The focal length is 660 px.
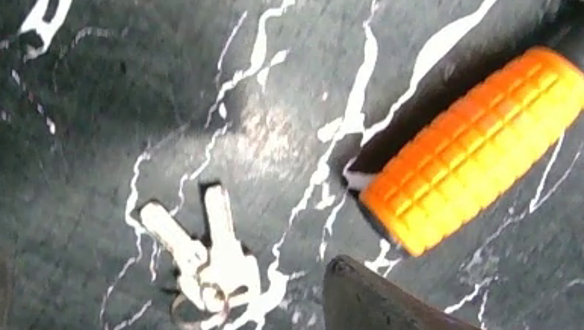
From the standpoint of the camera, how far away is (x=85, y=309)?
0.191 m

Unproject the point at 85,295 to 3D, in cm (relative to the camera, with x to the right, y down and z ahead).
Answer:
(-6.2, 3.9, 18.9)

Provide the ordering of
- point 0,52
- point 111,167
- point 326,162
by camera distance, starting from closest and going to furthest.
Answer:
point 0,52
point 111,167
point 326,162

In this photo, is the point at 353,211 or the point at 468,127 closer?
the point at 468,127

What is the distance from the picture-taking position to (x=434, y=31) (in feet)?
0.609

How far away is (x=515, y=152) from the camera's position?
18.0cm

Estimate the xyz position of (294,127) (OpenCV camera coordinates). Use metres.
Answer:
(0.000, -0.010, 0.185)

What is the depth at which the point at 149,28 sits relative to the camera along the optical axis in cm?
16.0

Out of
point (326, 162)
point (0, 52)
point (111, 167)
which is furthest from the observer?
point (326, 162)

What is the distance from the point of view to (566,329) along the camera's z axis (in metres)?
0.259

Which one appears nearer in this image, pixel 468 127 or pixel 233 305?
pixel 468 127

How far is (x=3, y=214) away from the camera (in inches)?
6.65

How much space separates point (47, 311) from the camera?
18.7cm

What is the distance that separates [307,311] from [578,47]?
0.356 ft

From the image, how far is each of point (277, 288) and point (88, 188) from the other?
0.070 m

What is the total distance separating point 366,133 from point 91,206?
0.265 ft

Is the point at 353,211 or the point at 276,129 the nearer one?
the point at 276,129

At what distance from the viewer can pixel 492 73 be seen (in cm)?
19.8

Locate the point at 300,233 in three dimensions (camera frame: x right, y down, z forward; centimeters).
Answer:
(0.2, 2.1, 20.2)

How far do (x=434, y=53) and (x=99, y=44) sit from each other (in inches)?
3.58

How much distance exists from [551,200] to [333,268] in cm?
11.0

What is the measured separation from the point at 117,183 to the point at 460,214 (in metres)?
0.092

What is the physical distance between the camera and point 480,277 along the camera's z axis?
234 millimetres
